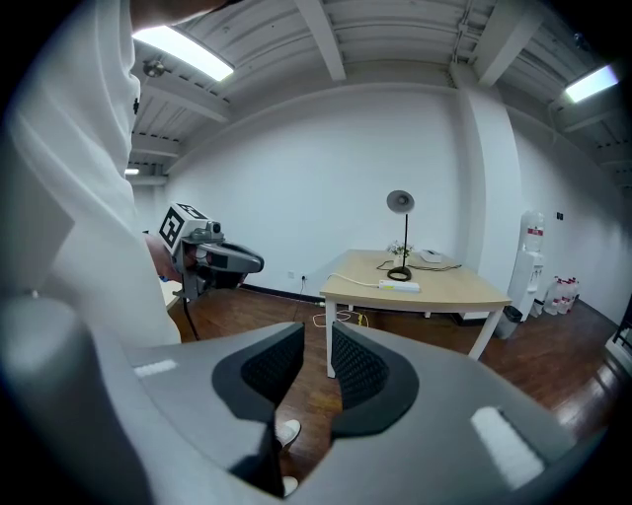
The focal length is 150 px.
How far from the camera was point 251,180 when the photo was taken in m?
1.822

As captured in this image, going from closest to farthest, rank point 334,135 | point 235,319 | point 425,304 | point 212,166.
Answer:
point 425,304
point 334,135
point 235,319
point 212,166

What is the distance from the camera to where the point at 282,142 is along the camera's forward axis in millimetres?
1578

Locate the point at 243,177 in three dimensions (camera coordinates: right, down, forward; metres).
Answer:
(-1.030, -1.035, 1.850)

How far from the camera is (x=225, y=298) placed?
1.982 metres

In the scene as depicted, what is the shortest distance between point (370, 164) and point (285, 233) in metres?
1.234

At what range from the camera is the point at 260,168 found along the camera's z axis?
1742 mm

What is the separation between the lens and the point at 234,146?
1.805 metres

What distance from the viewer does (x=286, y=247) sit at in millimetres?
1840

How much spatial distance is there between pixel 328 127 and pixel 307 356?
7.487 ft

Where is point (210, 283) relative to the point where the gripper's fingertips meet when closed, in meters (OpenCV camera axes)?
(-0.187, 0.008, 0.130)

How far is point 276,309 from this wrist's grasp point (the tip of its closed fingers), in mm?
1856

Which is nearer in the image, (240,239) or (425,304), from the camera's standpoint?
(425,304)

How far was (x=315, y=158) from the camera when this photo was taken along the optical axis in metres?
1.503

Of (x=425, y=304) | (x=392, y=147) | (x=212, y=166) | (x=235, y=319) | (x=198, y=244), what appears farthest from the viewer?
(x=212, y=166)

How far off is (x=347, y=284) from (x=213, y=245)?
671mm

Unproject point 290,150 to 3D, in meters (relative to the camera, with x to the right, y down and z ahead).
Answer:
(-0.308, -1.197, 1.571)

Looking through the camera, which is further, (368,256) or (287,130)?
(287,130)

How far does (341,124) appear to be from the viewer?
1332 mm

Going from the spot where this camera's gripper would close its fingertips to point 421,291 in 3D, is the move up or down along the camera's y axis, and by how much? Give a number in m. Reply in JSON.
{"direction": "down", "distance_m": 0.149}

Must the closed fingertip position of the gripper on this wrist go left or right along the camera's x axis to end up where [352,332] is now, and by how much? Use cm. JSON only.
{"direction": "right", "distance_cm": 3.0}

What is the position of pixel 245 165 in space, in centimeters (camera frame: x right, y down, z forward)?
(-99.8, -119.6, 180.5)

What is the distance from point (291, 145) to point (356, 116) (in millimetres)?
812

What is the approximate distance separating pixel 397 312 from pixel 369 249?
2.716 feet

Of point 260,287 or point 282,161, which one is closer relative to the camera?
point 282,161

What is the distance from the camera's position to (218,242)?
9.68 inches

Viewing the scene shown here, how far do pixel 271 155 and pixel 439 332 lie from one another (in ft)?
9.102
